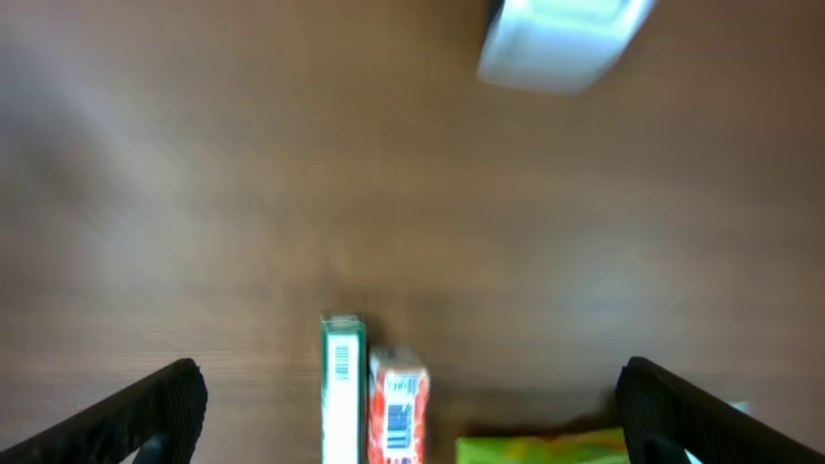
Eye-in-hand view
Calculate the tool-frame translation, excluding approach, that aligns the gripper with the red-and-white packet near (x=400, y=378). 0.6cm left, then 8.7cm down
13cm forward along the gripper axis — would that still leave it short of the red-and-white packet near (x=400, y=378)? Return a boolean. false
